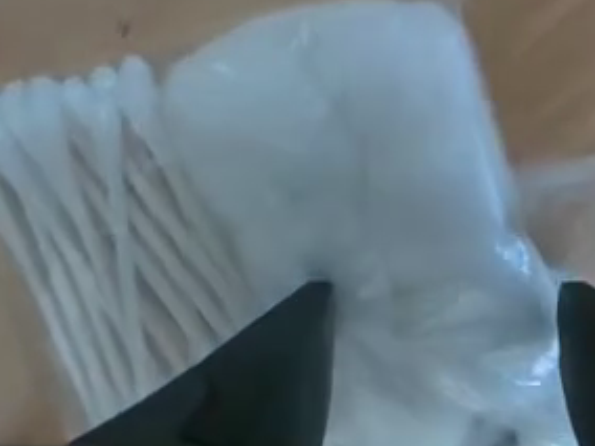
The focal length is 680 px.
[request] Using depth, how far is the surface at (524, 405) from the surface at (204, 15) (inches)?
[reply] roughly 3.4 inches
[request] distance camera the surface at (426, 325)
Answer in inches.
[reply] roughly 4.4 inches
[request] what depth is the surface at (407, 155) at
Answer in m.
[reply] roughly 0.103 meters
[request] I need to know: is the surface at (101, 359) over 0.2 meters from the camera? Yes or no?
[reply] no
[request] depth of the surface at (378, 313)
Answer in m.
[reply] roughly 0.111 meters
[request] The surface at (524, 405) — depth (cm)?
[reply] roughly 11.6 centimeters
